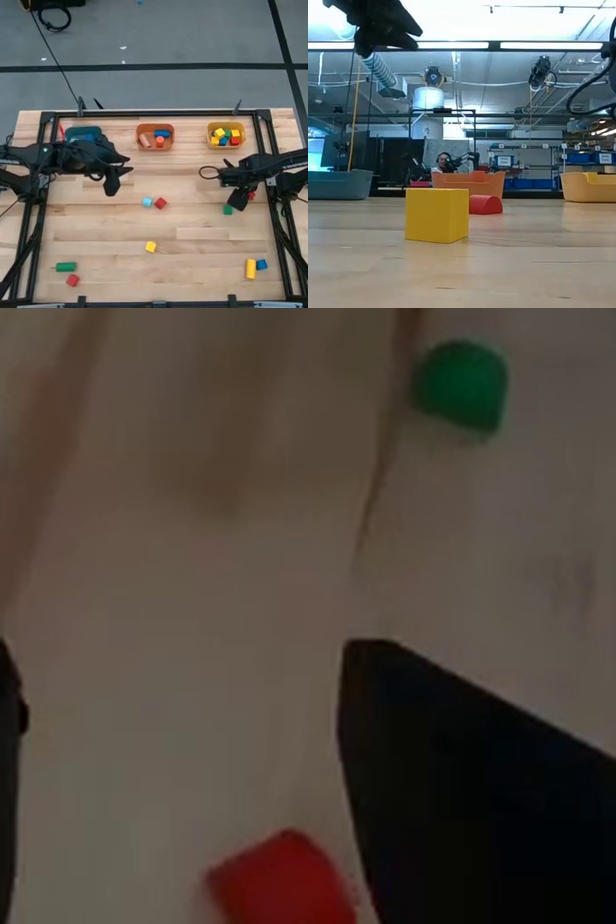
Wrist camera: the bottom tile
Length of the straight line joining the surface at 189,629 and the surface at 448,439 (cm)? 15.8
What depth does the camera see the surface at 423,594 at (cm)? 45.4
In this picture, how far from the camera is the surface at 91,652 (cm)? 39.7
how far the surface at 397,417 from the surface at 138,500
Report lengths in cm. 12.7
